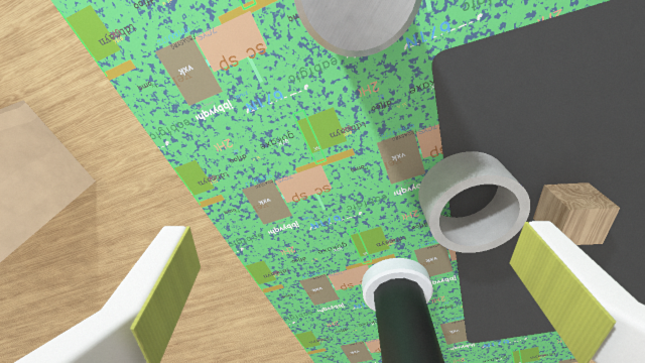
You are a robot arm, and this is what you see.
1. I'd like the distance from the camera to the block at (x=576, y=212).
0.319 m
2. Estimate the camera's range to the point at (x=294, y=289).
0.456 m
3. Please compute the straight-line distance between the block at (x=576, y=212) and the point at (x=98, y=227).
1.402 m
